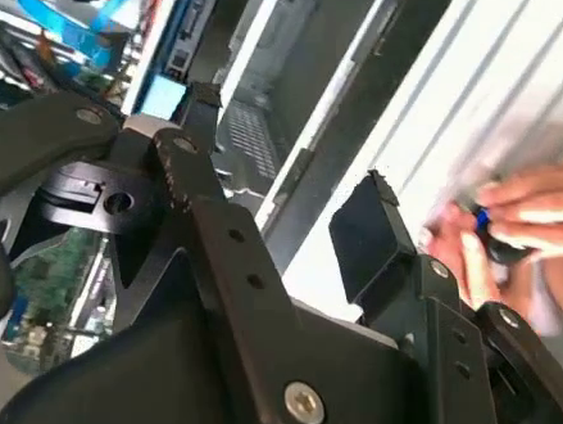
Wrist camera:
Looking at this photo, what's the depth of the spot at [63, 185]?
A) 9.4 centimetres
B) 6.1 centimetres
C) 14.5 centimetres
D) 22.5 centimetres
Answer:
A
What's the camera's distance to the spot at [404, 113]?
A) 42.4 centimetres
B) 117.3 centimetres
C) 70.5 centimetres
D) 195.3 centimetres
Answer:
A
What's the distance to the spot at [217, 64] from the camera position?
A) 22.3 centimetres
B) 10.6 centimetres
C) 5.1 centimetres
Answer:
A
Which is nearest the camera out of the spot at [557, 396] and the spot at [128, 3]?
A) the spot at [557, 396]
B) the spot at [128, 3]
Answer:
A
Is the spot at [555, 204] nearer the camera than the spot at [504, 406], or is it the reverse?
A) the spot at [555, 204]
B) the spot at [504, 406]
Answer:
B
Any idea how far the spot at [555, 204] is from the spot at [404, 113]?
A) 42.9 centimetres
B) 13.7 centimetres
C) 7.7 centimetres
D) 24.2 centimetres
Answer:
B
